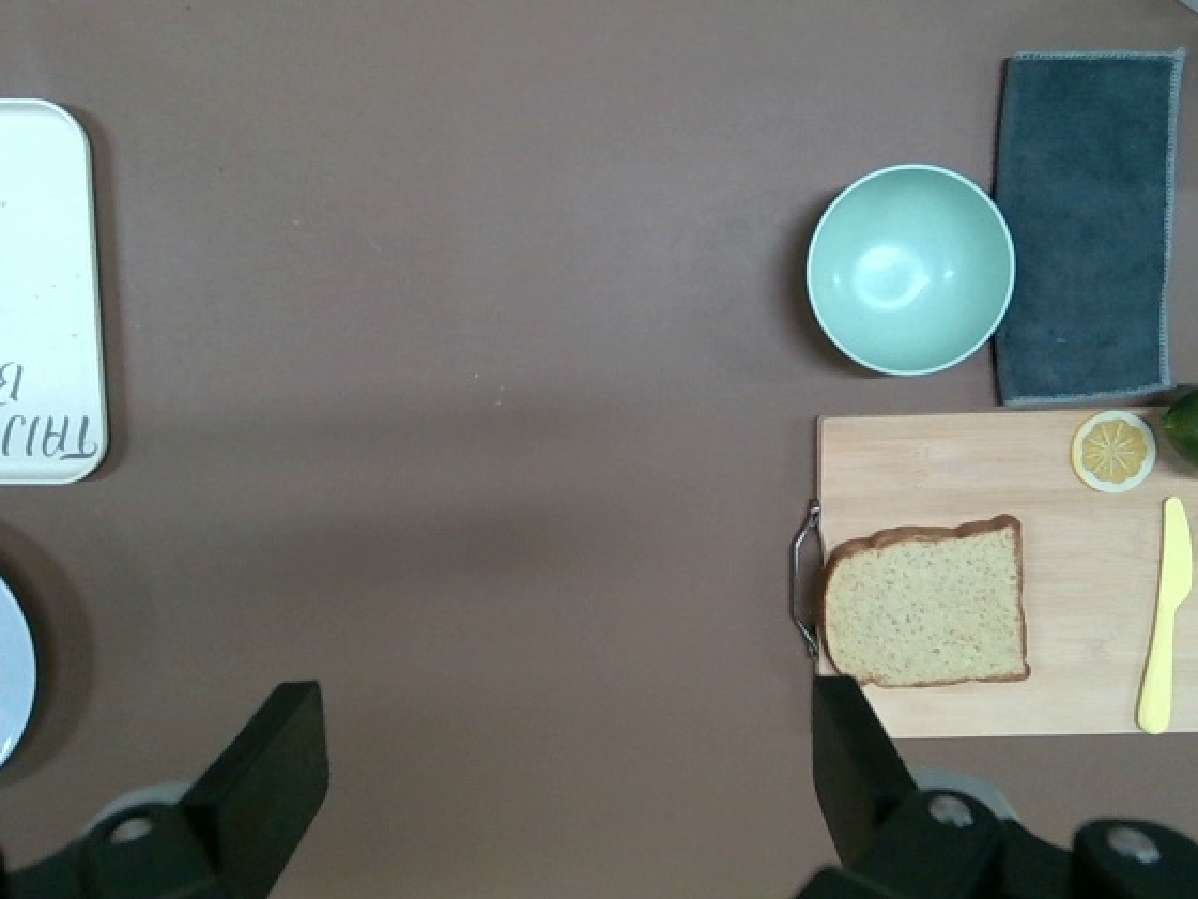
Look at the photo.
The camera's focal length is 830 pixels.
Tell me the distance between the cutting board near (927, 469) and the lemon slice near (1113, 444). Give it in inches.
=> roughly 5.2 inches
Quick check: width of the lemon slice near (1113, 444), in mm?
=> roughly 59 millimeters
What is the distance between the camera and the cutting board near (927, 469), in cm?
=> roughly 58.1 centimeters
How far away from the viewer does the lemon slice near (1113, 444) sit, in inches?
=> roughly 22.7 inches
